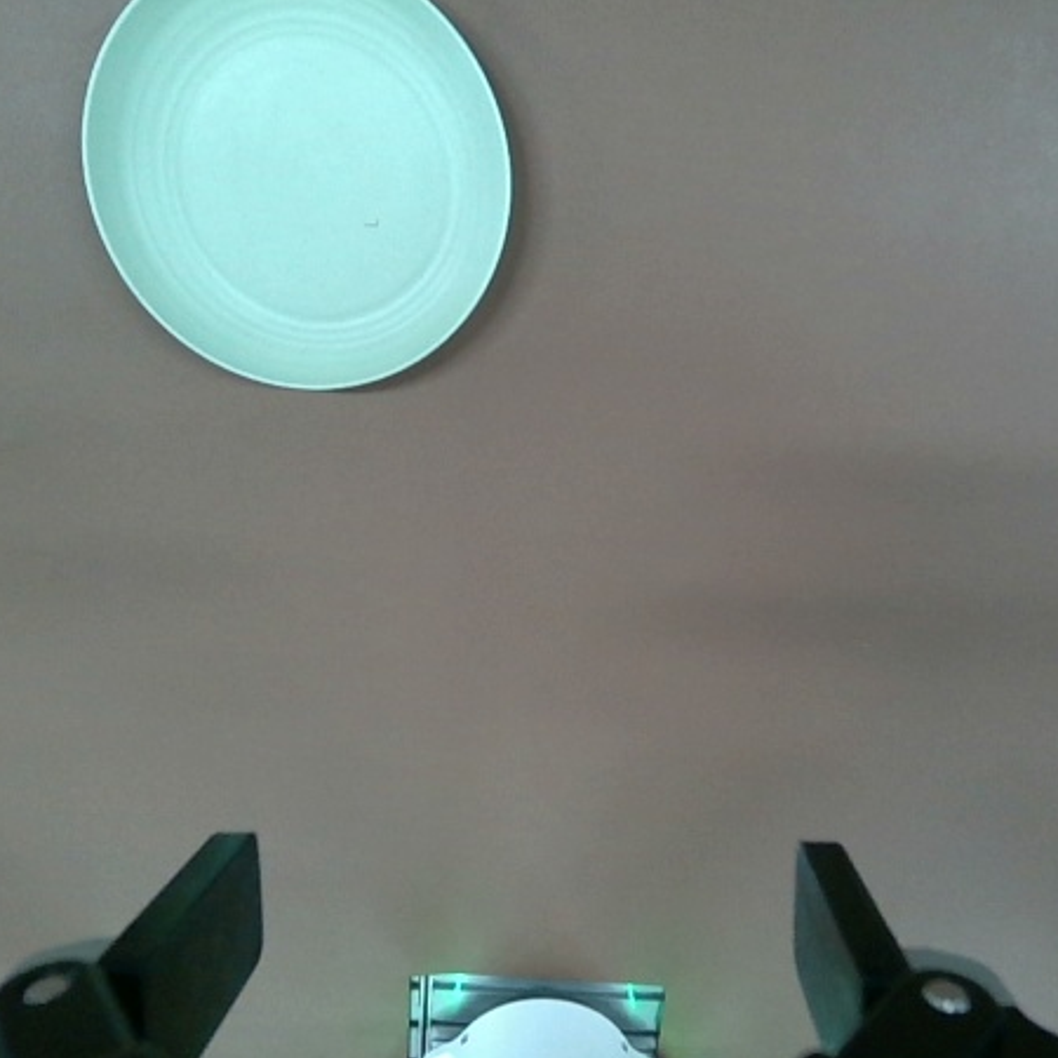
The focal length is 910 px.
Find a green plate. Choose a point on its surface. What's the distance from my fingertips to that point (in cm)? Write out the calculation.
Where the fingertips would meet: pixel (536, 856), depth ≈ 16.4 cm
Green plate: pixel (297, 170), depth ≈ 50.3 cm
Forward = object depth - fingertip depth = 50.3 - 16.4 = 33.9 cm
Right of the fingertips ≈ -15.5 cm
Down from the fingertips ≈ -25.7 cm
Total distance = √(forward² + right² + down²) = √(33.9² + (-15.5)² + (-25.7)²) = 45.3 cm
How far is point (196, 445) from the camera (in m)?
0.56
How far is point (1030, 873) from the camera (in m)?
0.68
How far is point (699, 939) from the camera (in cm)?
68.7
